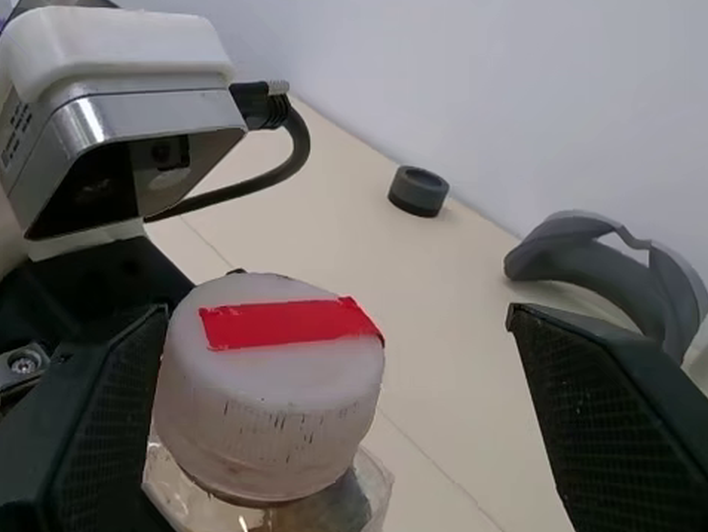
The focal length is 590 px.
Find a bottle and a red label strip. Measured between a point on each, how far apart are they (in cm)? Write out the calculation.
Bottle: at (263, 477), depth: about 10.2 cm
Red label strip: at (325, 320), depth: about 11.3 cm
Difference in the image plane: about 2.9 cm
Depth difference = 11.3 - 10.2 = 1.1 cm
Distance = sqrt(difference in the image plane^2 + depth difference^2) = sqrt(2.9^2 + 1.1^2) = 3.1 cm
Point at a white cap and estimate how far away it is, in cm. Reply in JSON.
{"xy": [266, 424], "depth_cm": 9.6}
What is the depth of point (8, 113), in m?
0.110
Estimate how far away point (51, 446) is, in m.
0.062
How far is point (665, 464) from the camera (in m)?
0.063
